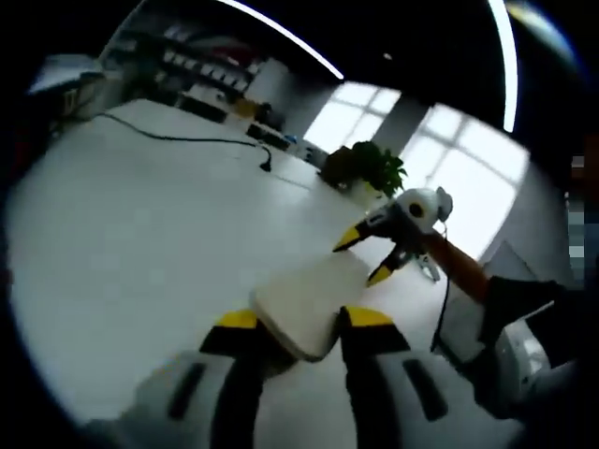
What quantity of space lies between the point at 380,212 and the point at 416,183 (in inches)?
98.72

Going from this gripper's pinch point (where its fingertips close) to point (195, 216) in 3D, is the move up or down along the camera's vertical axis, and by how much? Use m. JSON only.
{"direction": "up", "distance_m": 0.056}

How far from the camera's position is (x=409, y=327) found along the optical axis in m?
0.21

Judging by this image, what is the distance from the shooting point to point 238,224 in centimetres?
21.5

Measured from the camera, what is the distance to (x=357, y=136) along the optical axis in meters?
3.12

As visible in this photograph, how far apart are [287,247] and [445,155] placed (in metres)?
2.78

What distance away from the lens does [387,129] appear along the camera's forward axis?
2.69 m

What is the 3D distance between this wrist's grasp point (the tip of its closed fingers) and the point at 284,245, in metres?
0.11

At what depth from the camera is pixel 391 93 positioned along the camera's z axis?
105.77 inches

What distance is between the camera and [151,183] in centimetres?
16.9

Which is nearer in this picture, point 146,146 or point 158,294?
point 158,294

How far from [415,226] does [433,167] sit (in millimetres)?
2557

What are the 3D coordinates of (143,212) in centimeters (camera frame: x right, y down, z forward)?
(-14.6, -0.8, 13.3)

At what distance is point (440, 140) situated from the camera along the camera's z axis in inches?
82.18

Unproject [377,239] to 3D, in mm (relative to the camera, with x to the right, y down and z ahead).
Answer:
(208, 51, 536)

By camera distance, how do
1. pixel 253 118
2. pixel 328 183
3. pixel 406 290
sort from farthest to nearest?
pixel 253 118
pixel 328 183
pixel 406 290

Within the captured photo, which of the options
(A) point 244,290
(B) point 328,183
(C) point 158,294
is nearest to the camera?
(C) point 158,294

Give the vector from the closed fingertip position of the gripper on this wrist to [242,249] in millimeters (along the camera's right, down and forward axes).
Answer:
(-58, -24, 58)

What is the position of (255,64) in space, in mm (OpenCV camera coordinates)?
(-1174, -3767, 3436)

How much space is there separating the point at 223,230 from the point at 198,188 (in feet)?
0.28

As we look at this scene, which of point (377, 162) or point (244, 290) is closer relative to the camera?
point (244, 290)

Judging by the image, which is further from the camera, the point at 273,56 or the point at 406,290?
the point at 273,56

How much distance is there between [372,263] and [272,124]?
11.195 ft

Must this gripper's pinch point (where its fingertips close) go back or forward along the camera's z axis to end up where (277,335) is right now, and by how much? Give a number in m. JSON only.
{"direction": "back", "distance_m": 0.041}

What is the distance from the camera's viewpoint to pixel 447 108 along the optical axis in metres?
1.98

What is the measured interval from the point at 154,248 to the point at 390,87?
3.92 metres

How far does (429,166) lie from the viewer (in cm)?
220.4
